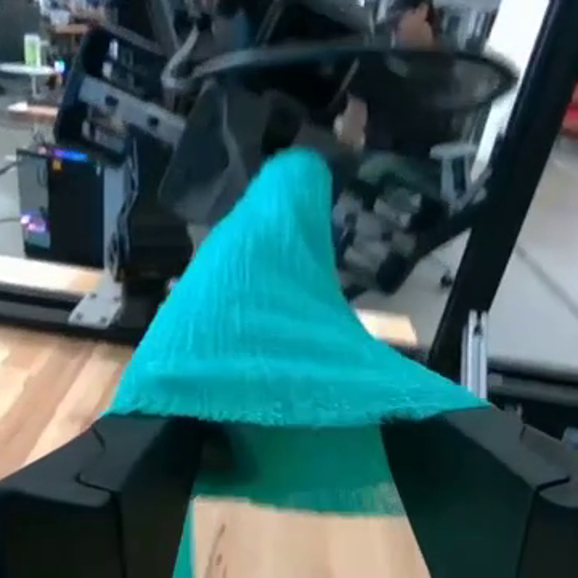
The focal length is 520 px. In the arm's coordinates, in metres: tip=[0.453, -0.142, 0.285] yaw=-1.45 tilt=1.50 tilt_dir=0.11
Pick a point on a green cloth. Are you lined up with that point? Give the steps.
Green cloth: at (260, 360)
Spot straight below the gripper: (285, 383)
Gap right in the picture ≈ -0.009 m
Gap up in the picture ≈ -0.017 m, ignoring height (the point only appears above the landing spot because of the viewpoint)
Picture right, in the arm's axes = (cos(yaw), sin(yaw)) = (cos(-1.45), sin(-1.45)) = (0.121, -0.993)
Picture up, in the arm's axes = (-sin(yaw), cos(yaw)) = (0.993, 0.121)
Move = gap right · picture right + gap up · picture up = -0.009 · (0.121, -0.993) + (-0.017) · (0.993, 0.121) = (-0.018, 0.007) m
New position = tip + move = (0.453, -0.142) + (-0.018, 0.007) = (0.435, -0.135) m
Length of the move = √((-0.018)² + 0.007²) = 0.019 m
Lined up (within 0.02 m)? 0.019 < 0.02, so yes
